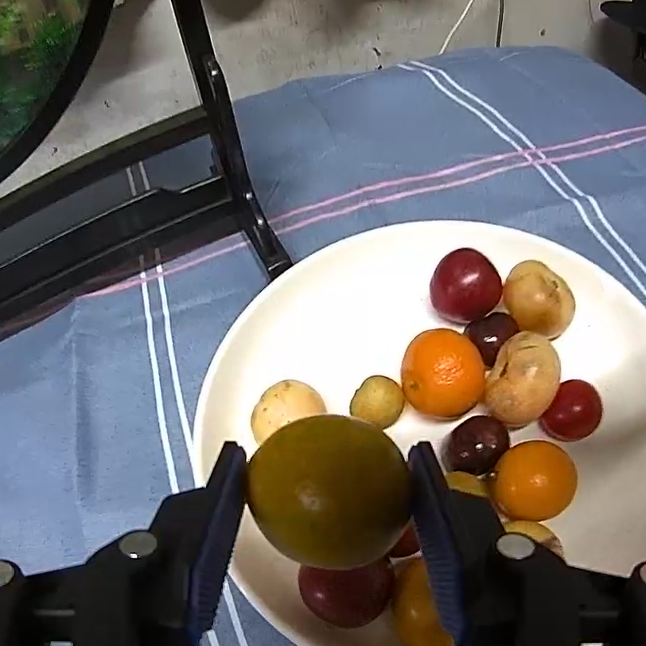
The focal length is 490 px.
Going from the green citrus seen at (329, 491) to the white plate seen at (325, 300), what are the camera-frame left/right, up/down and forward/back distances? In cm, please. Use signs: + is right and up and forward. (0.0, 5.1, 18.6)
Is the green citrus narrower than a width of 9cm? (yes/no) yes
